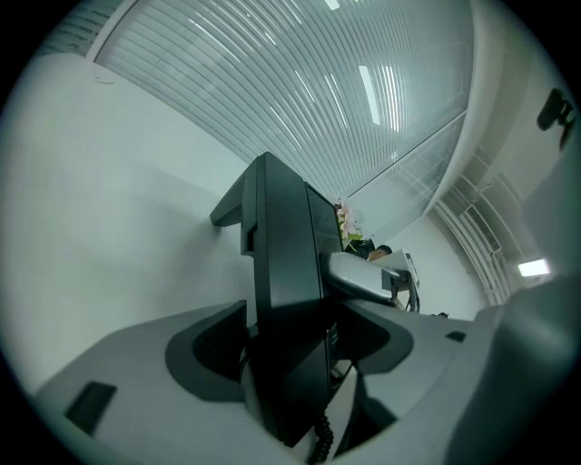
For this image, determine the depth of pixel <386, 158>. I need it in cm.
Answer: 58.7 cm
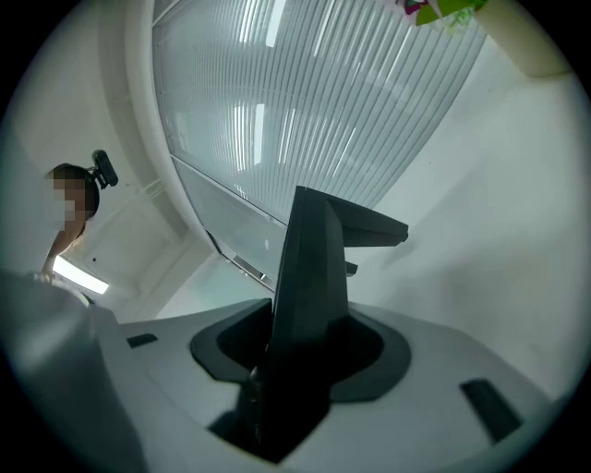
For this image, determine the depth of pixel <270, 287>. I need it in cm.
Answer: 222.4 cm
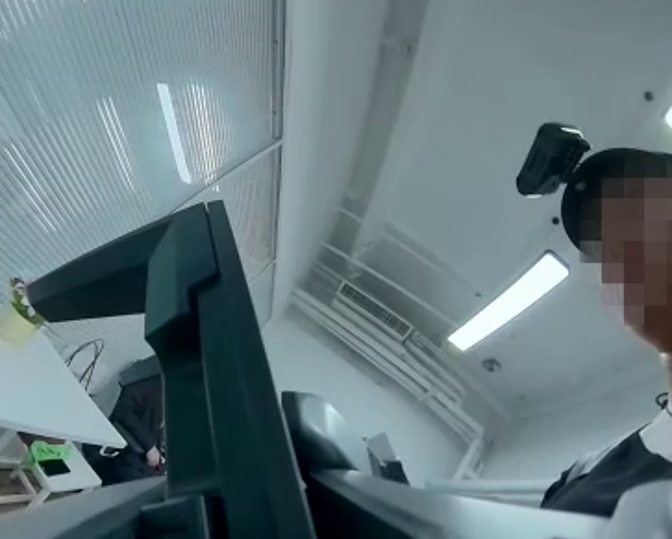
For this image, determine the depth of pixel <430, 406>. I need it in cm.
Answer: 299.9 cm
